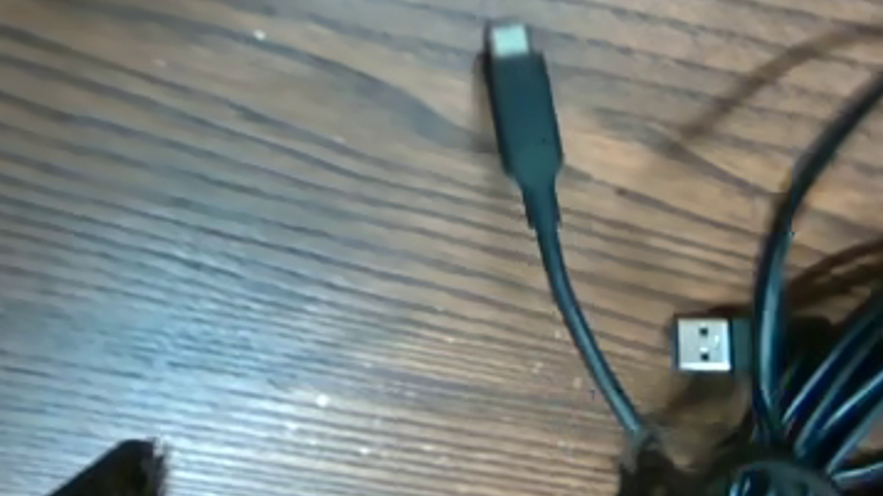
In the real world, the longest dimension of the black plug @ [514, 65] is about 5cm.
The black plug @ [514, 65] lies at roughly 16cm from the camera.
